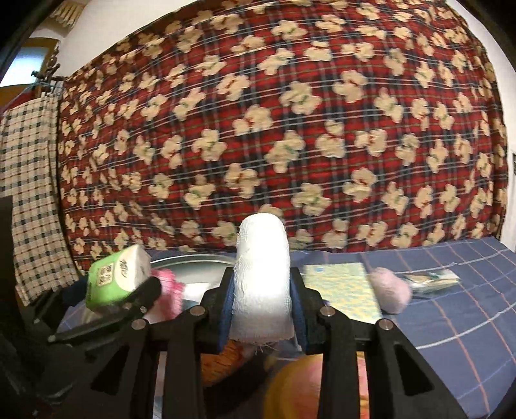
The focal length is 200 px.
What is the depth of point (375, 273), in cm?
22.0
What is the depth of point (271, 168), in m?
0.381
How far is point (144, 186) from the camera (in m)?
0.442
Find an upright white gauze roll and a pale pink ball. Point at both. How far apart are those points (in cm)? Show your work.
Upright white gauze roll: pixel (262, 280), depth ≈ 10.3 cm
Pale pink ball: pixel (390, 290), depth ≈ 19.2 cm
Difference across the image ≈ 16.4 cm
Depth difference = 19.2 - 10.3 = 8.9 cm
Total distance = √(difference across the image² + depth difference²) = √(16.4² + 8.9²) = 18.7 cm
